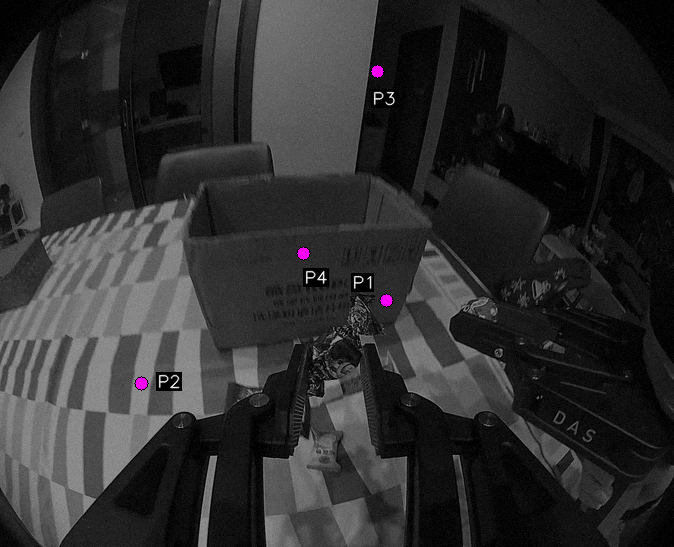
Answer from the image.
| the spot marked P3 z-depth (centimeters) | 253.9 |
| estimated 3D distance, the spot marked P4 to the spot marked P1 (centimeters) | 12.4 |
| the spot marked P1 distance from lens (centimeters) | 29.2 |
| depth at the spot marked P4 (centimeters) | 21.3 |
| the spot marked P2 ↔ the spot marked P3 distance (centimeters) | 385.8 |
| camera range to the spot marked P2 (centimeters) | 22.3 |
